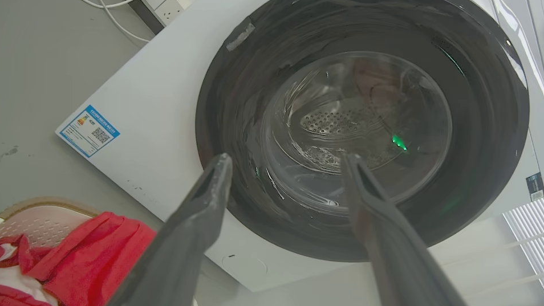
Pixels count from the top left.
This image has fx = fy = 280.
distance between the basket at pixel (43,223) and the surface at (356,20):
508 mm
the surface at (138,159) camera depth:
551 mm
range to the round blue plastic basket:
round blue plastic basket not found
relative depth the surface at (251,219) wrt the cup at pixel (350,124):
not found
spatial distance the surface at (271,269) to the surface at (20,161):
553 mm
